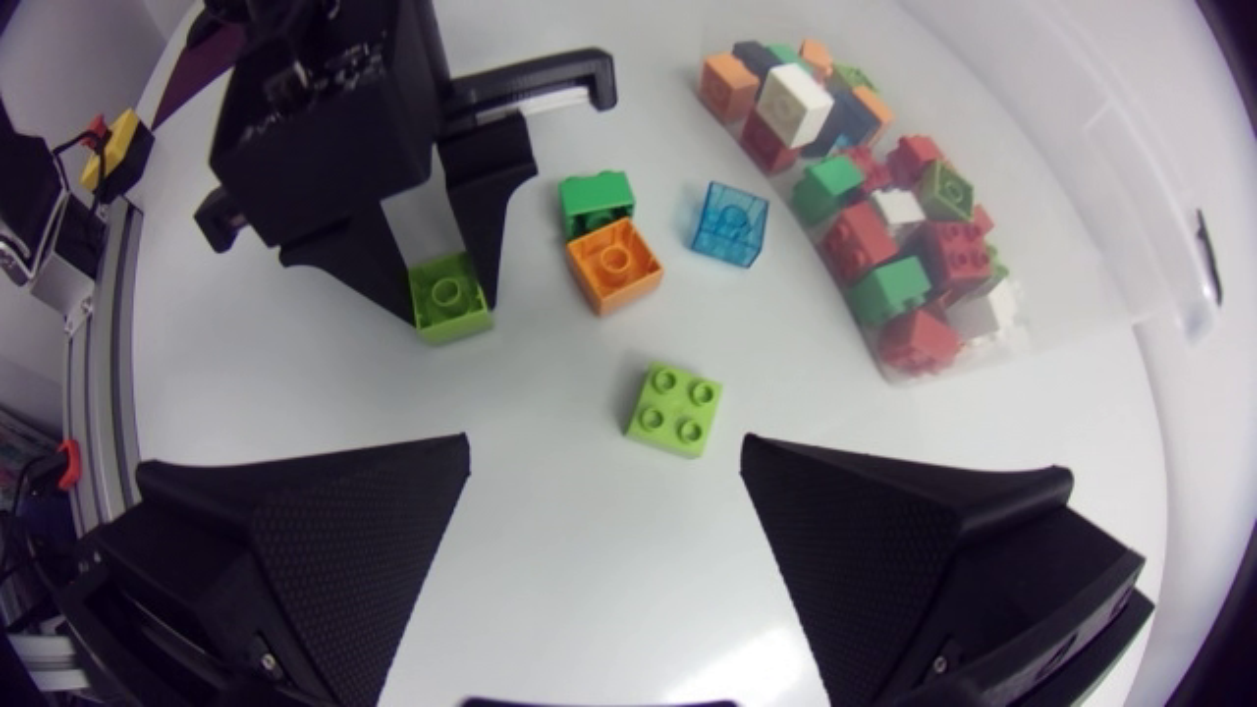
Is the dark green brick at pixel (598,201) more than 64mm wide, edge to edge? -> No
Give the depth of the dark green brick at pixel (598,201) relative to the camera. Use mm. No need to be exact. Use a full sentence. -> From the viewpoint of this photo, the dark green brick at pixel (598,201) is 191mm away.
